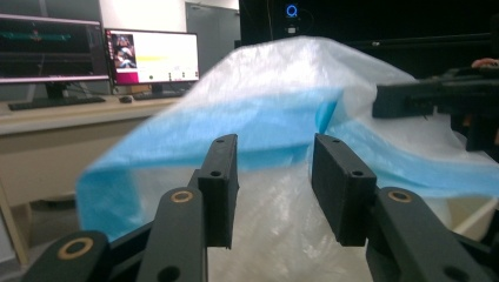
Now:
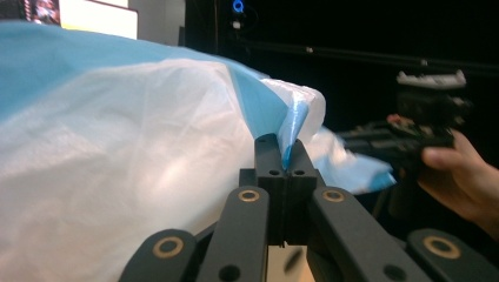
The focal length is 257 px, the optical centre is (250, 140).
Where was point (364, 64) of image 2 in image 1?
[447, 48]
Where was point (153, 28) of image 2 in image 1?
[210, 46]
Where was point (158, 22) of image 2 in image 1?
[213, 40]
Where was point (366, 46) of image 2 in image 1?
[449, 27]
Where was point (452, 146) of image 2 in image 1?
out of view
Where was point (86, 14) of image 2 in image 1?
[154, 45]
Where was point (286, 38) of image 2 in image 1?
[347, 34]
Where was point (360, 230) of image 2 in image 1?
on the gripper
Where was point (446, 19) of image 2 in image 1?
out of view
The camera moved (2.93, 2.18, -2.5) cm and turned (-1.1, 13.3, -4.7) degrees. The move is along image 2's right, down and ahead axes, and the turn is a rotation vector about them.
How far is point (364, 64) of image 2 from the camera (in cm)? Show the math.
Match in image 1: (447, 48)
Lens distortion: small
Corrected for the turn = (447, 48) rotated by (1.1, -13.3, 4.7) degrees = (372, 67)
Shift in x = 372 - 364 = 8 px, too small to triangulate
Depth ≈ 110.6 cm
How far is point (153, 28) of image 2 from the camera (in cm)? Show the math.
Match in image 1: (210, 46)
Lens distortion: small
Corrected for the turn = (210, 46) rotated by (1.1, -13.3, 4.7) degrees = (154, 28)
Shift in x = 154 - 153 = 1 px, too small to triangulate
Depth ≈ 433.0 cm
